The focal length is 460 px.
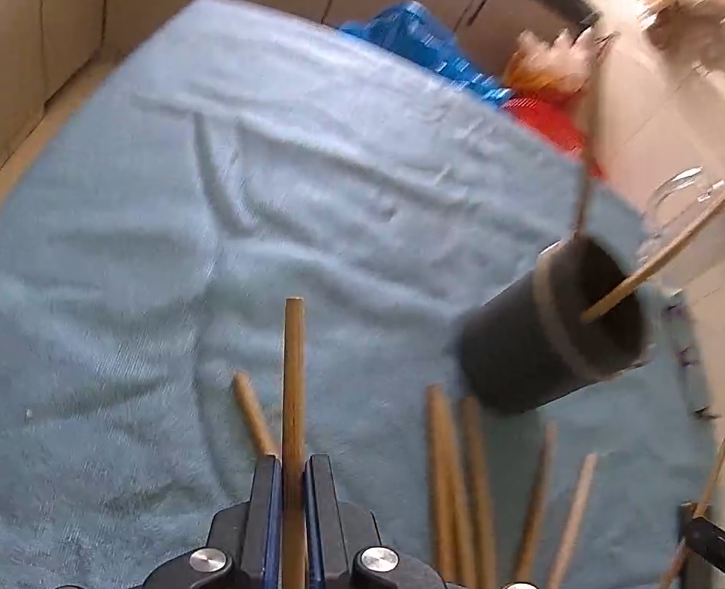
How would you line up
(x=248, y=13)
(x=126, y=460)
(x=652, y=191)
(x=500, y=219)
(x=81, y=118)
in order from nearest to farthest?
(x=126, y=460) < (x=81, y=118) < (x=500, y=219) < (x=248, y=13) < (x=652, y=191)

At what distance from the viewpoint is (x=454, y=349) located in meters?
0.290

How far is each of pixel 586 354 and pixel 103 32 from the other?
67.06 inches

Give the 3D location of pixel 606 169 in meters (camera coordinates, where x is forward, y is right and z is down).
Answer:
(0.948, 0.578, -0.303)

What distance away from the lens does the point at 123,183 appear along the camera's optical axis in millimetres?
248

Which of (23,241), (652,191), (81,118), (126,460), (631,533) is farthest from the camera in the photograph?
(652,191)

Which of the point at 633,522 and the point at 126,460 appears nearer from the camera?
the point at 126,460

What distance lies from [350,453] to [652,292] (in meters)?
0.449

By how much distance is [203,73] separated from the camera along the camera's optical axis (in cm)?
33.5

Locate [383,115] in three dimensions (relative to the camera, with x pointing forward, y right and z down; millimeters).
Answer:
(398, 23, -163)

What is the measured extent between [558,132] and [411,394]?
2.794 ft

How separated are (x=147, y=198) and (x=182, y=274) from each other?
5.8 centimetres

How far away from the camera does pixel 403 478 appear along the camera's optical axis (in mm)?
230

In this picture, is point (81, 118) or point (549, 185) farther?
point (549, 185)

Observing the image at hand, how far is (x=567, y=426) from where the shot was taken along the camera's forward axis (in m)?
0.304

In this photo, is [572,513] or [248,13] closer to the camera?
[572,513]

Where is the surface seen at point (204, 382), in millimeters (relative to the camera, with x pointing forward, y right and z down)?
(211, -76, 42)

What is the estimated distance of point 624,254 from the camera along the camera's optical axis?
1.592 feet

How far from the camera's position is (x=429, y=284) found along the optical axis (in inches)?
12.19

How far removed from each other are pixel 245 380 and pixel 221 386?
12 mm

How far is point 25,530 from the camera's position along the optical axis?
0.137 metres

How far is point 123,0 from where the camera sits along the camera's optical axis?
113.4cm

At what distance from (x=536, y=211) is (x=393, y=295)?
221mm
